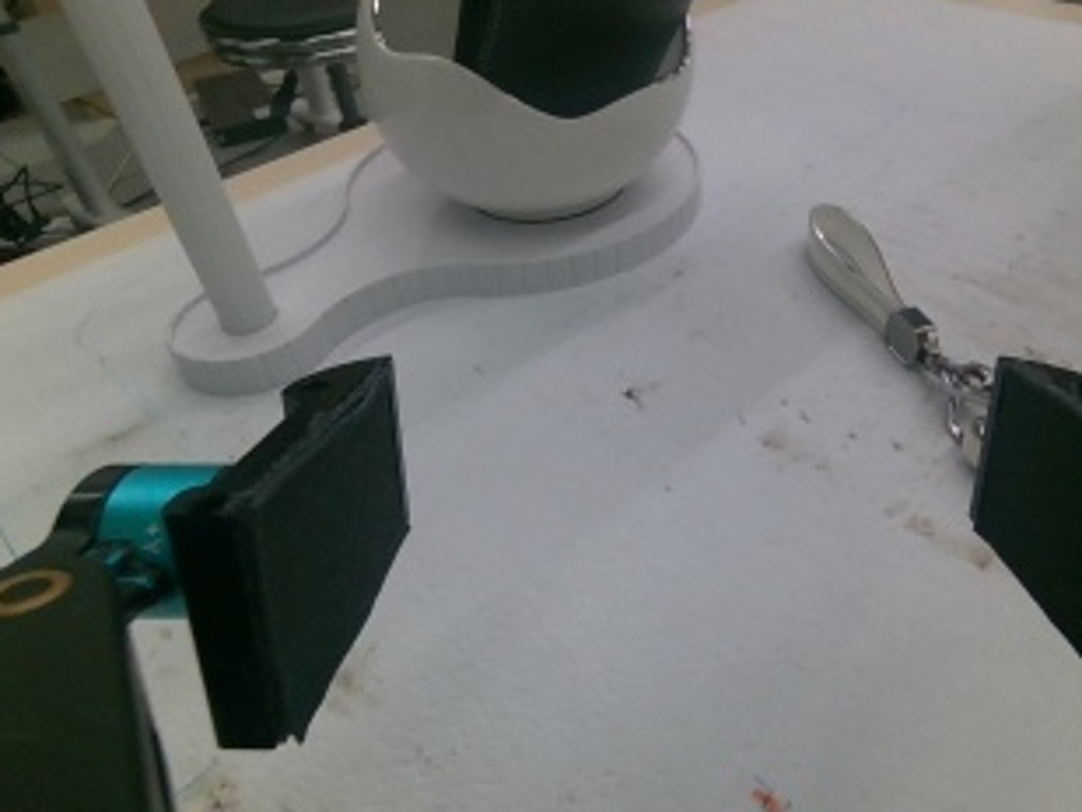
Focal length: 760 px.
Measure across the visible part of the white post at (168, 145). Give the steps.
True size ≈ 1.9 cm
Edges: (142, 159), (198, 131)
Size in pixels = sqrt((198 - 142)^2 + (159 - 131)^2) = 63 px
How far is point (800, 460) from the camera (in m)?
0.237
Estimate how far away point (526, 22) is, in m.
0.248
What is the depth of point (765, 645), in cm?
19.1
